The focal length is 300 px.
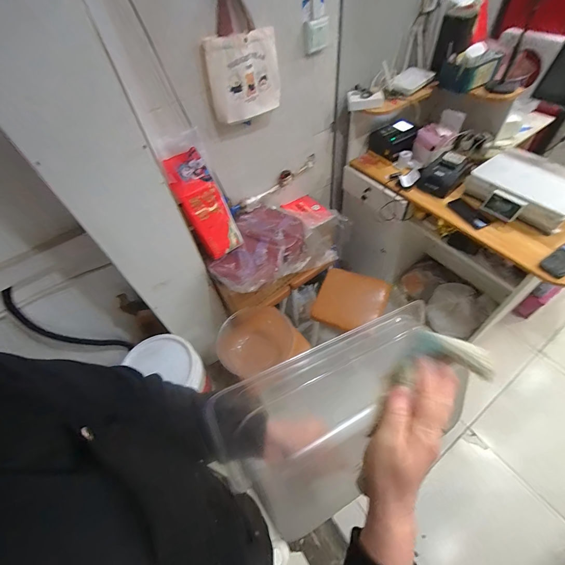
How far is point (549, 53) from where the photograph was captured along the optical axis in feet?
4.345

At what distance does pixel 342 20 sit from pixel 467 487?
72.58 inches

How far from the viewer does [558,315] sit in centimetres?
170.9

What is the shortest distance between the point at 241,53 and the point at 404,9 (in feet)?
2.271

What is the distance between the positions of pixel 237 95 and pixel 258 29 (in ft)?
0.594

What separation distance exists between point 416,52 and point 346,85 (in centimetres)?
37.0

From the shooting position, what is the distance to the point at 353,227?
148.8 centimetres

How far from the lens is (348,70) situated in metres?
1.182

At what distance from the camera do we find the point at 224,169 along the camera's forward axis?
1.138 metres

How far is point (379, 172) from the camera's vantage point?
1360mm

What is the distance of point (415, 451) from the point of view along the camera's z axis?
258 mm

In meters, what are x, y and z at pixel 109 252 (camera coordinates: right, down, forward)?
(-0.569, -0.100, 0.978)

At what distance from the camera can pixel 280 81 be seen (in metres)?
1.019

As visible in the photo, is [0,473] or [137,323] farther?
[137,323]

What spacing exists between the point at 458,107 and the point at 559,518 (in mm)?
1648

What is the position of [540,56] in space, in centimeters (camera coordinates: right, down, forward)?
(116.7, -102.3, 134.6)

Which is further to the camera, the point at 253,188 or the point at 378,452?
the point at 253,188

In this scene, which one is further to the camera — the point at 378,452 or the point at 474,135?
the point at 474,135

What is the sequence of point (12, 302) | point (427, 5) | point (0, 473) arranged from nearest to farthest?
point (0, 473)
point (12, 302)
point (427, 5)

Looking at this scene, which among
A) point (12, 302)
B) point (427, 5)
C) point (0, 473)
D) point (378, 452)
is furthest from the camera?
point (427, 5)

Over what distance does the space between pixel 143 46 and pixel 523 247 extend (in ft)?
4.206

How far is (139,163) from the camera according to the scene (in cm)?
76.8

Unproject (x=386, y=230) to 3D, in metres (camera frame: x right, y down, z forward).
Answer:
(0.534, -0.268, 1.526)
